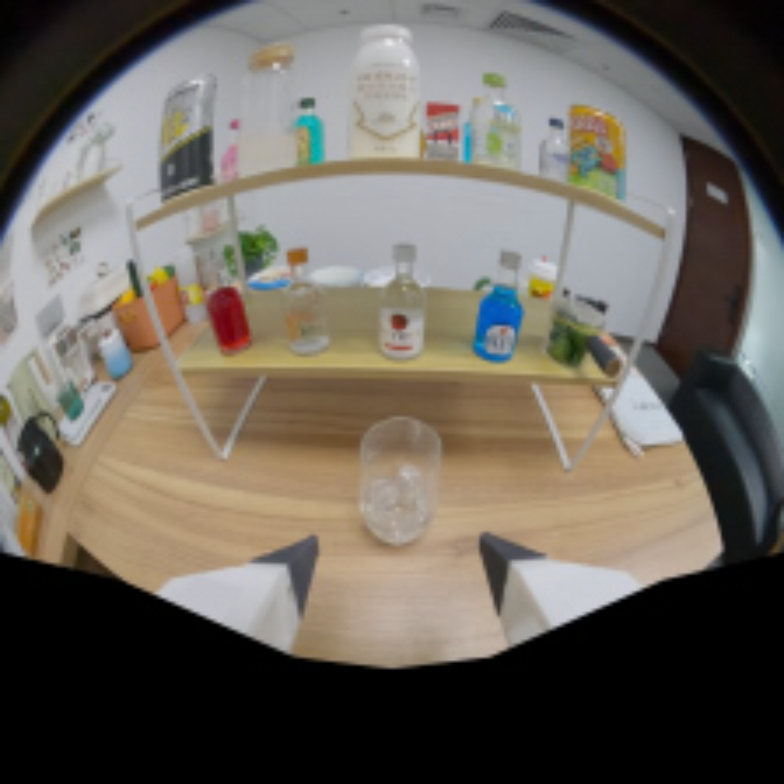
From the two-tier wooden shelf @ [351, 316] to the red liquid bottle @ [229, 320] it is 14 centimeters.
